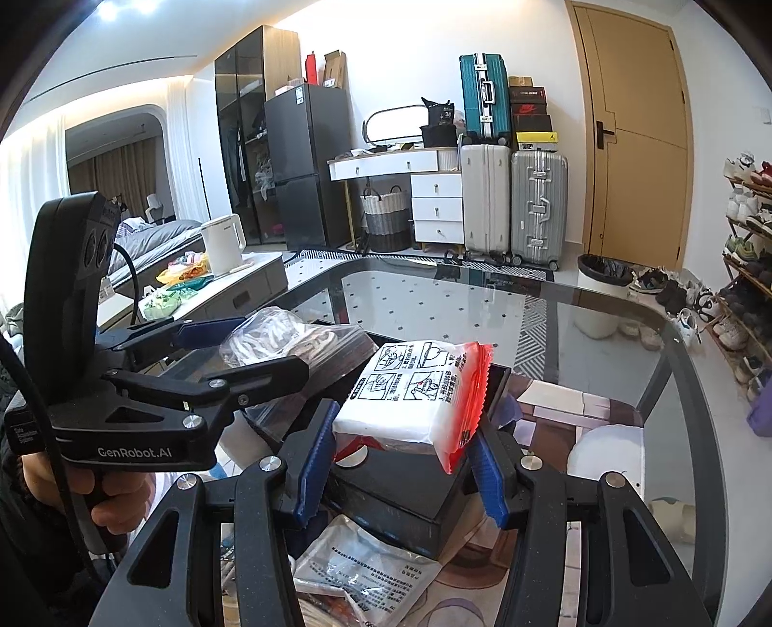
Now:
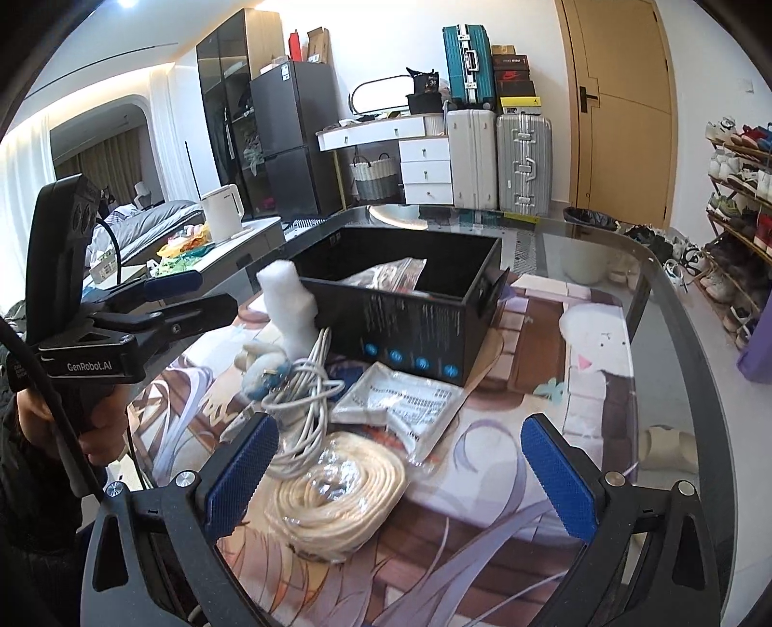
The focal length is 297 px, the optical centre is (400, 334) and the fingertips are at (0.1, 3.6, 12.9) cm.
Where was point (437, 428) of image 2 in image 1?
[398, 613]
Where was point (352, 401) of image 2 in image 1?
[310, 568]
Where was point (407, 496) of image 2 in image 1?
out of view
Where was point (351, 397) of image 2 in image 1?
[309, 563]
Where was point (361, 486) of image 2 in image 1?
out of view
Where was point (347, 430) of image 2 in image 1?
[302, 598]
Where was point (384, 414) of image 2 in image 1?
[341, 592]
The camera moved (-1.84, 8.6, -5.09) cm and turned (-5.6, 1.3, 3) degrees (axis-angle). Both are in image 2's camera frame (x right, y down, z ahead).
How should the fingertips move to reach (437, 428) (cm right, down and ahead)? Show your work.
In image 1: (398, 613)
Lens distortion: too large to triangulate
Depth ≈ 17.4 cm
Right of the camera ≈ 2.3 cm
Down from the camera ≈ 5.8 cm
Offset = (right, down, depth) − fingertips = (2.3, 5.8, 17.4) − (0.1, 3.6, 12.9) = (2.2, 2.2, 4.5) cm
Between the fingers? no
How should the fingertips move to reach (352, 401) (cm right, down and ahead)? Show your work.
In image 1: (310, 568)
Lens distortion: too large to triangulate
Depth ≈ 19.4 cm
Right of the camera = (x − centre x) × depth ÷ focal length = (352 − 400) × 19.4 ÷ 297 = -3.1 cm
Down from the camera = (y − centre y) × depth ÷ focal length = (401 − 334) × 19.4 ÷ 297 = 4.4 cm
Offset = (right, down, depth) − fingertips = (-3.1, 4.4, 19.4) − (0.1, 3.6, 12.9) = (-3.2, 0.8, 6.5) cm
Between the fingers? no
